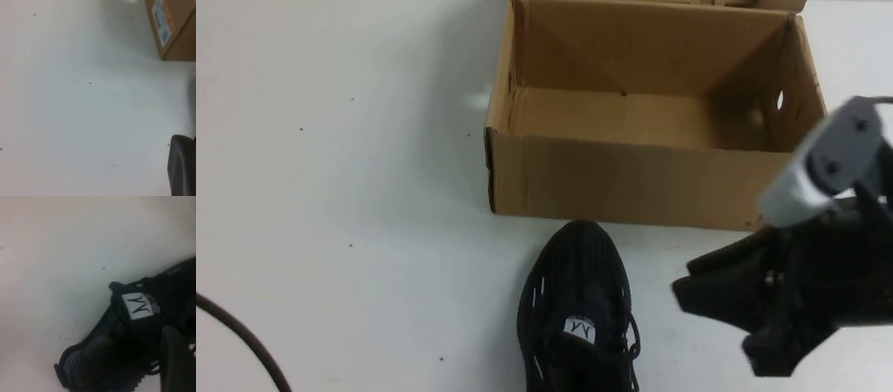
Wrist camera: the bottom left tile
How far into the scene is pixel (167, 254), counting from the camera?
38.0cm

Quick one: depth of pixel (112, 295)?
35.5cm

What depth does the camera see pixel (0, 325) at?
37.7cm

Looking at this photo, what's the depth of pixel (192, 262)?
36.0cm

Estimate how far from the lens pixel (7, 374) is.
33.8cm

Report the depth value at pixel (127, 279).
37.4cm

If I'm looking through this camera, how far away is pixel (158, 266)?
37.4cm

